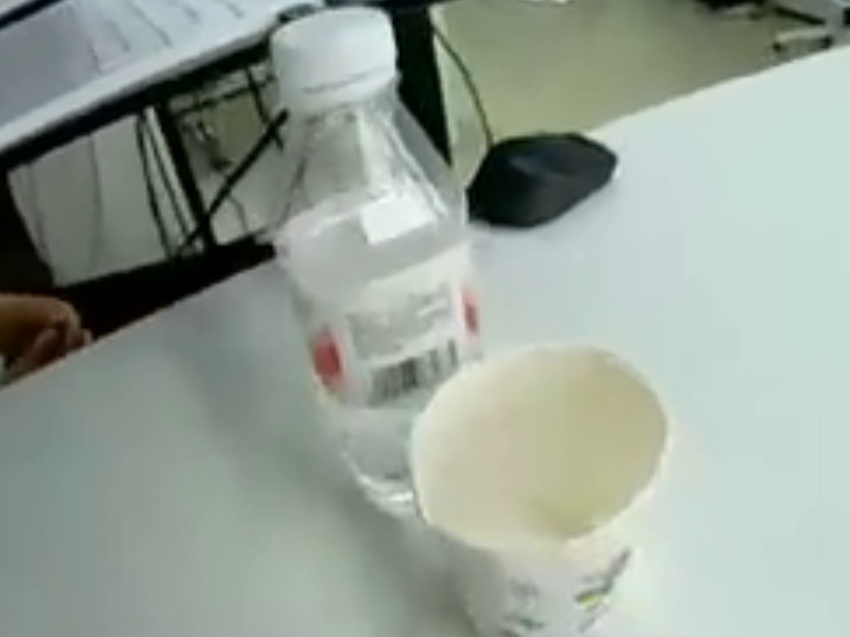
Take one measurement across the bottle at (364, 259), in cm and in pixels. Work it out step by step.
Physical span ≈ 5.1 cm
Endpoints: (292, 282), (466, 229)
Span in pixels = √((466 - 292)² + (282 - 229)²) = 182 px
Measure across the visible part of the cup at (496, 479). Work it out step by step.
Physical span ≈ 6.1 cm
Endpoints: (409, 451), (635, 525)
Span in pixels = √((635 - 409)² + (525 - 451)²) = 238 px
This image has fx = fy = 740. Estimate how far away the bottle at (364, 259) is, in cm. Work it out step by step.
Distance = focal length · physical span / span in pixels = 740 · 5.1 / 182 = 20.7 cm
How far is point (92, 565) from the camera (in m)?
0.27
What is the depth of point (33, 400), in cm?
36.1
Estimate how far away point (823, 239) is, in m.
0.37
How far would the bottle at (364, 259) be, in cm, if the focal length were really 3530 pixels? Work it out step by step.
Distance = focal length · physical span / span in pixels = 3530 · 5.1 / 182 = 98.9 cm
